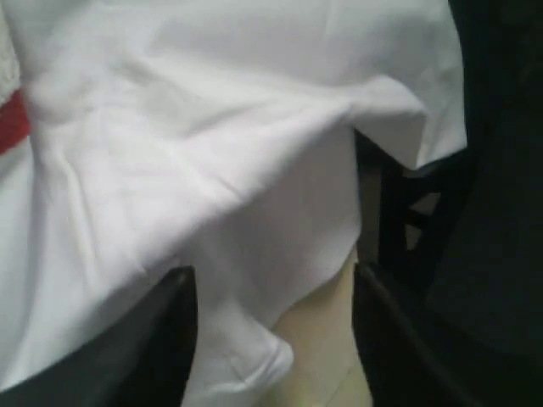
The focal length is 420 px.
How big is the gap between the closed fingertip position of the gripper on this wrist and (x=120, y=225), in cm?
5.3

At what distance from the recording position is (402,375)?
8.3 cm

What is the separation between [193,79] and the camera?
6.48 inches

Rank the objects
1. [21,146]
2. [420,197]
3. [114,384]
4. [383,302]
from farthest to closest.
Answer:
[420,197], [21,146], [383,302], [114,384]

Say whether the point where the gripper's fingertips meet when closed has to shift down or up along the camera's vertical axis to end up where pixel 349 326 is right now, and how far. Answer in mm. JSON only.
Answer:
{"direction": "down", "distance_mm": 36}

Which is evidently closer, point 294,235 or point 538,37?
point 294,235

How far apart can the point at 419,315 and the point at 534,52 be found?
0.897 feet

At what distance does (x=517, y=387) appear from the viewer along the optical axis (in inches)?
2.40

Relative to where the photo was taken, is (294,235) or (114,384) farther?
(294,235)

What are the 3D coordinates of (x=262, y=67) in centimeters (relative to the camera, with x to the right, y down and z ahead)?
(-0.3, -4.9, 17.6)

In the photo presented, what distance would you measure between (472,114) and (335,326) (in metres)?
0.17

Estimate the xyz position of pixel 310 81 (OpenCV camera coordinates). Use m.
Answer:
(0.017, -0.045, 0.181)

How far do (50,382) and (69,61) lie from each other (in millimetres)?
127

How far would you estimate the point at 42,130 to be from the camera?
15.3 centimetres

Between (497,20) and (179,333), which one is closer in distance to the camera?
(179,333)

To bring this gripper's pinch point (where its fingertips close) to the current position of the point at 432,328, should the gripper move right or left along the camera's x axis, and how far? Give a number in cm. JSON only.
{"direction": "right", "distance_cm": 3.0}

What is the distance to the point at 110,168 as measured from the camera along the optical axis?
145mm

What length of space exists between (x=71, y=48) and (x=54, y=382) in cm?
13.1

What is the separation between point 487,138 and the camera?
0.901 feet

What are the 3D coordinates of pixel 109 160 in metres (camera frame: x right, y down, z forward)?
(-0.056, -0.008, 0.146)

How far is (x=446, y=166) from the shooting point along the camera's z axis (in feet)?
0.84

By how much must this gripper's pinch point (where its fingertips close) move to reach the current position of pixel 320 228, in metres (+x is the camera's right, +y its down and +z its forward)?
(0.021, -0.012, 0.070)

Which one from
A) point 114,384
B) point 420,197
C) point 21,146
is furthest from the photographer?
point 420,197

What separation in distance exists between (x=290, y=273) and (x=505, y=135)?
0.18m

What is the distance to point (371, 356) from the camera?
10.4 cm

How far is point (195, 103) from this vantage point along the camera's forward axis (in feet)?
0.52

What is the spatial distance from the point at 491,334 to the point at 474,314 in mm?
14
